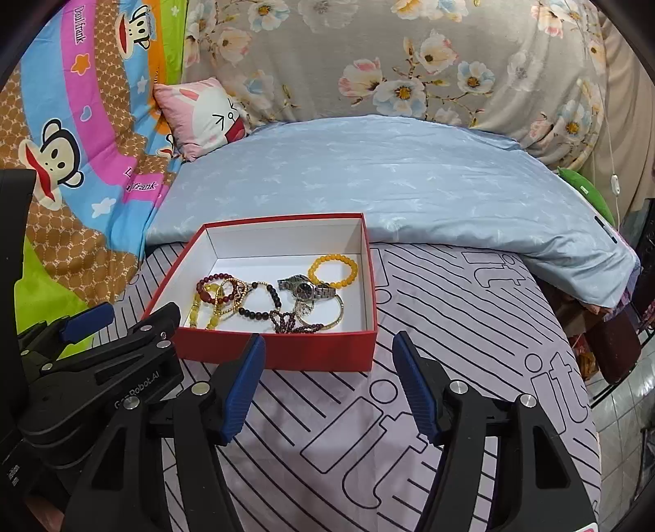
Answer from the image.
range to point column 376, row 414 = 0.194 m
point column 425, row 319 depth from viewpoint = 0.264 m
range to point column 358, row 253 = 0.356 m
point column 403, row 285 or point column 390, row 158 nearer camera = point column 403, row 285
